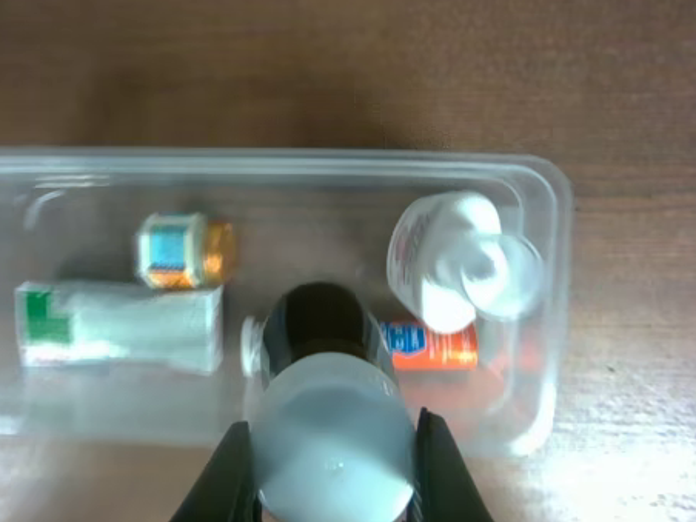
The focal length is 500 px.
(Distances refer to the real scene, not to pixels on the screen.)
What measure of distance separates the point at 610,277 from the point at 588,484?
0.14 m

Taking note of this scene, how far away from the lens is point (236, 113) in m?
0.31

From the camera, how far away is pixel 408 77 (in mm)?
307

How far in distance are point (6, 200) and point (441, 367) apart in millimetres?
298

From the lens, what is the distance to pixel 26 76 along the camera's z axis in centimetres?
30.2

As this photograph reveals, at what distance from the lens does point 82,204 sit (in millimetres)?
311

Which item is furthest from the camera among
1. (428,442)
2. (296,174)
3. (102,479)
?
(102,479)

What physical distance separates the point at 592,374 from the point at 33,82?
40.4cm

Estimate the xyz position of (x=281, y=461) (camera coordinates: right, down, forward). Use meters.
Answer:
(-0.011, 0.032, 0.079)

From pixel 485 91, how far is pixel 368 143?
2.99 inches

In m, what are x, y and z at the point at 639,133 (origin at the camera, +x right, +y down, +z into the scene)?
(0.173, -0.076, 0.314)

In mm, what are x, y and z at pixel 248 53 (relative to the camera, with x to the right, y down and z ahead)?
(-62, -128, 304)

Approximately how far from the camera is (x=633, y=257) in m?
0.32

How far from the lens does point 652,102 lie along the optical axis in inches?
12.28

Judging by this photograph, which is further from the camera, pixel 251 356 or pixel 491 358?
pixel 491 358

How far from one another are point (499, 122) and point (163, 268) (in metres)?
0.22

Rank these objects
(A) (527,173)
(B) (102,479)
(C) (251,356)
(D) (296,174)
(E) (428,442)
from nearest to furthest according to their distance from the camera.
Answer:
(E) (428,442), (A) (527,173), (C) (251,356), (D) (296,174), (B) (102,479)

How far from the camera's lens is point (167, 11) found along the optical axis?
11.80 inches

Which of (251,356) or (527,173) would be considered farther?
(251,356)

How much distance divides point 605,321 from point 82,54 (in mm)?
370

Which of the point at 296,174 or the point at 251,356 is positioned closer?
the point at 251,356

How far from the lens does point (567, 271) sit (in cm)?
32.1

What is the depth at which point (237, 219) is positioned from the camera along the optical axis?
0.32 meters
